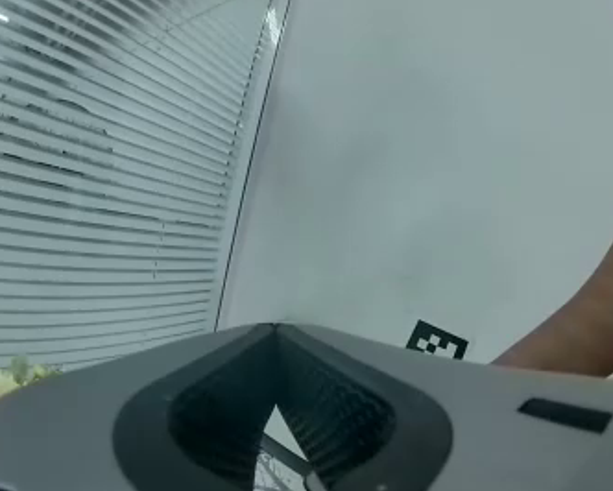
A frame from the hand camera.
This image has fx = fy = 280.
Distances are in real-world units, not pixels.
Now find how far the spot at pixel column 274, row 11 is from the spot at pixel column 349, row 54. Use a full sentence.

The straight-line distance between the spot at pixel column 349, row 54 and the spot at pixel column 274, row 11 is 236 millimetres.

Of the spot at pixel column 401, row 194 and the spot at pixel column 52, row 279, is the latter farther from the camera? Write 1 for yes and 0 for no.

0

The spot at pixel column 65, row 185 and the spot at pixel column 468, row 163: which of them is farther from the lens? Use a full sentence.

Out of the spot at pixel column 65, row 185 and the spot at pixel column 468, row 163, the one further from the camera is the spot at pixel column 468, row 163.

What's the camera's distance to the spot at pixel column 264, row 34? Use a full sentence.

The distance from the camera to the spot at pixel column 264, row 34 is 557 millimetres.

